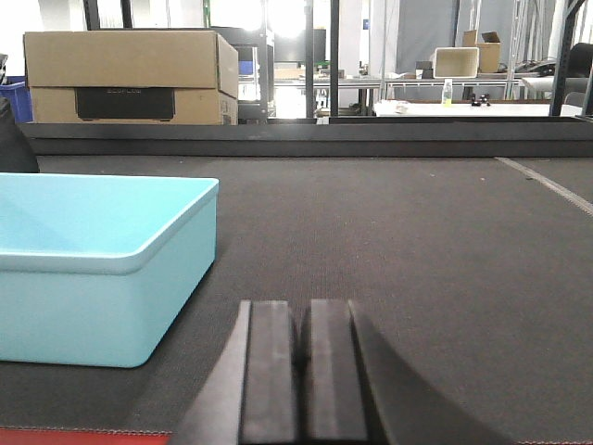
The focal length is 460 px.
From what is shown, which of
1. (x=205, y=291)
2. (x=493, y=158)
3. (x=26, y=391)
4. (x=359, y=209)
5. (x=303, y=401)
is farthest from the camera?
(x=493, y=158)

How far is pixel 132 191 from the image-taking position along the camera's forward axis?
52.4 centimetres

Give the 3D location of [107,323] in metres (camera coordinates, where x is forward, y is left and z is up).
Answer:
(0.336, 0.137, -0.084)

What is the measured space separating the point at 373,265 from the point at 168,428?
11.84 inches

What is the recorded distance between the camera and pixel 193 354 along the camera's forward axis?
0.373 meters

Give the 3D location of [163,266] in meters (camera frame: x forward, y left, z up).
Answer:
(0.371, 0.107, -0.048)

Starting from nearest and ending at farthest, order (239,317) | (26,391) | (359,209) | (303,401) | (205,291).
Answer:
(303,401), (239,317), (26,391), (205,291), (359,209)

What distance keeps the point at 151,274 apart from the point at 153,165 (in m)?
0.724

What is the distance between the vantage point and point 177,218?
1.286 ft

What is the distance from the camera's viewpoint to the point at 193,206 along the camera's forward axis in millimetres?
436

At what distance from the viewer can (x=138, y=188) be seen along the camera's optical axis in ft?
1.716

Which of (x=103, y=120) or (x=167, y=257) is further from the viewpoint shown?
(x=103, y=120)

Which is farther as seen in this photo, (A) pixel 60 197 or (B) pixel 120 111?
(B) pixel 120 111

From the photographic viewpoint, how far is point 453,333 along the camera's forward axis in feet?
1.308

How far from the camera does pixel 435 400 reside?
77 mm

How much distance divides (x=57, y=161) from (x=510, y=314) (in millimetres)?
1011

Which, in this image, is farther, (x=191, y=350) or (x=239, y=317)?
(x=191, y=350)

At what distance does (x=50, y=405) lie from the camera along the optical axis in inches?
12.53

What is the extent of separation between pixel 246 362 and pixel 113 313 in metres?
0.275

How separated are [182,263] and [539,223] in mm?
516

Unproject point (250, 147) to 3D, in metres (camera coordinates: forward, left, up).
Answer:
(1.115, 0.110, 0.144)

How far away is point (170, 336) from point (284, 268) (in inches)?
6.58

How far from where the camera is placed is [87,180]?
523 mm
